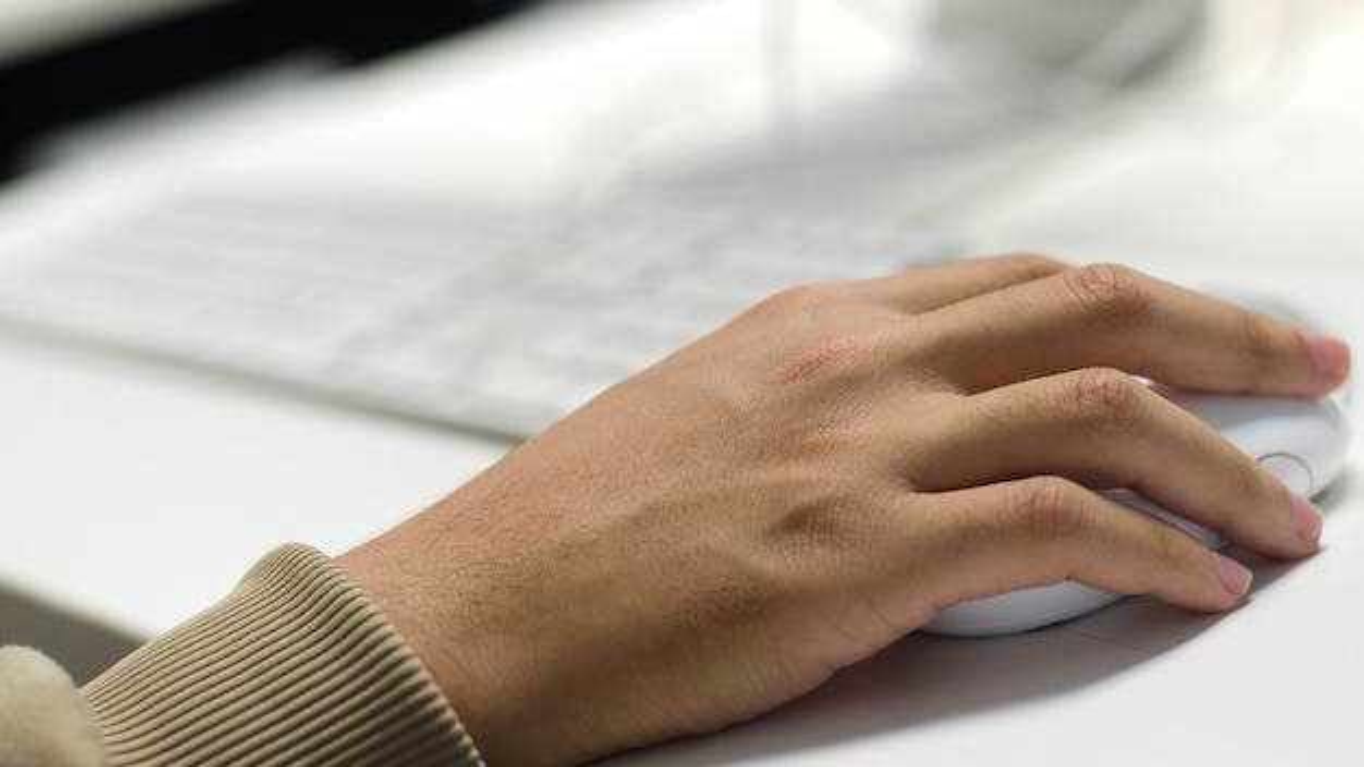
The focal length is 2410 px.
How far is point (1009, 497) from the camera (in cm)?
42.2
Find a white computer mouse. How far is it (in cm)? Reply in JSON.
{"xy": [1247, 428], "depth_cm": 45.4}
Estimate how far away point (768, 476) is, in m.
0.442
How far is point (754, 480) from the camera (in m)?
0.442
